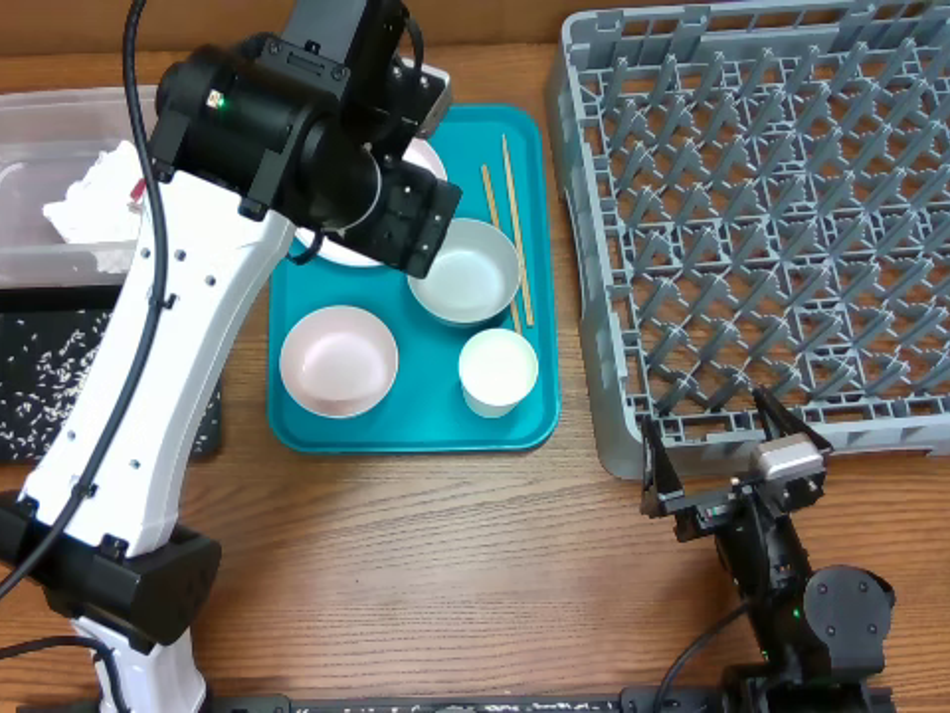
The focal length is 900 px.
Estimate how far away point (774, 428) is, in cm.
73.9
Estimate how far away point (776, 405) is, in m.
0.720
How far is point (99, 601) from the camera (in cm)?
41.2
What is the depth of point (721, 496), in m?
0.681
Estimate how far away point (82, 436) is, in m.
0.420
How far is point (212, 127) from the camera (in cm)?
41.4
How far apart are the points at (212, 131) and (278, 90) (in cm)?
3.5
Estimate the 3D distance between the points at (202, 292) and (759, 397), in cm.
51.0
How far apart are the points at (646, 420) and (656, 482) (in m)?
0.059
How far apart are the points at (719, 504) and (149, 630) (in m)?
0.433
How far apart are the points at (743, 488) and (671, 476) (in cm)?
5.2
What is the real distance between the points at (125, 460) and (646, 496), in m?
0.462
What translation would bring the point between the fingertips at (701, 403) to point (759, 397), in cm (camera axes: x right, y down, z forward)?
4.7, -0.5, 0.0
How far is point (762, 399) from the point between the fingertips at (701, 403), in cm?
4.8
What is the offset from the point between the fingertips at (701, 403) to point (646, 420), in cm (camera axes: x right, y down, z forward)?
-4.8, 1.4, -0.9
